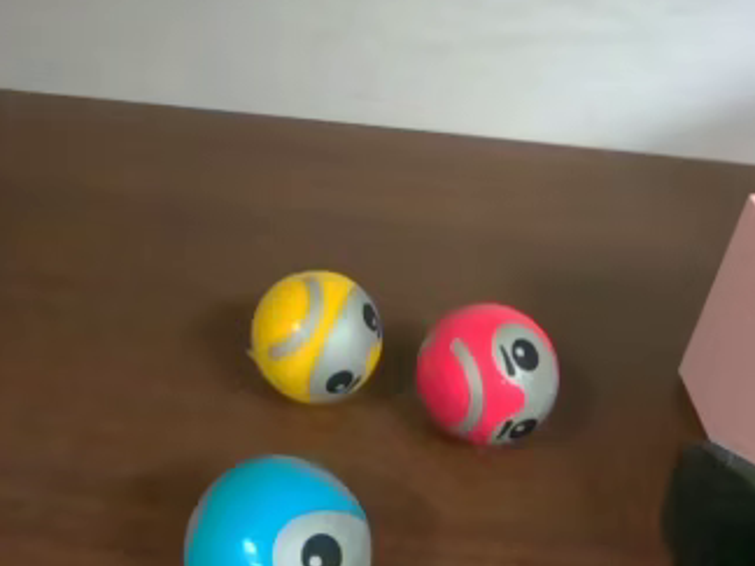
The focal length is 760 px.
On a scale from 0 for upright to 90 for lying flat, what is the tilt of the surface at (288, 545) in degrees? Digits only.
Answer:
58
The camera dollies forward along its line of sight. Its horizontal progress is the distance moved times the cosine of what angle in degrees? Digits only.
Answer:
34
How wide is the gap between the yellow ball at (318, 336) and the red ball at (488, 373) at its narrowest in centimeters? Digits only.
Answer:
1.7
